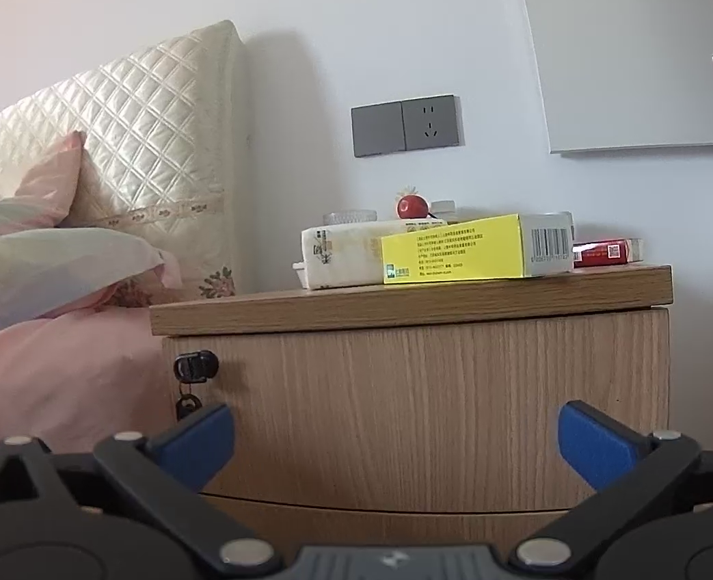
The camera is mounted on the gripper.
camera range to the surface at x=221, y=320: 0.38 metres
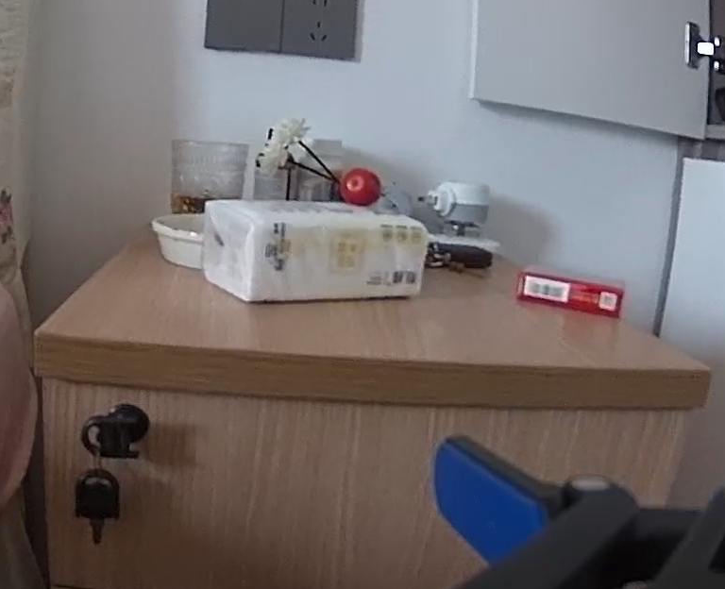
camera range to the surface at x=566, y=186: 0.86 metres
